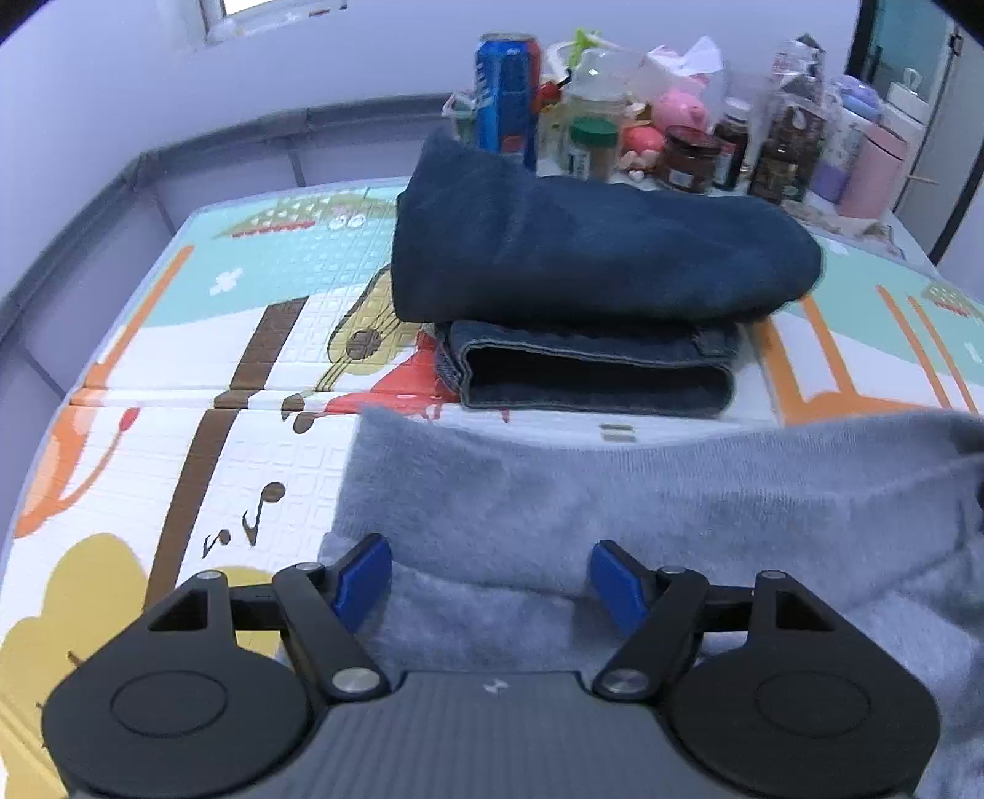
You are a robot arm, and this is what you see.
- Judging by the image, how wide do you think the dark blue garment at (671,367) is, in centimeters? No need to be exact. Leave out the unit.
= 5
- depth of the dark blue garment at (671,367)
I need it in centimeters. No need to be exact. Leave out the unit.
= 25
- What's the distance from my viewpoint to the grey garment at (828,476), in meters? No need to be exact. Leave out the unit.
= 0.17
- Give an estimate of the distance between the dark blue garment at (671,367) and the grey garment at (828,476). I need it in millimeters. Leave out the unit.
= 108
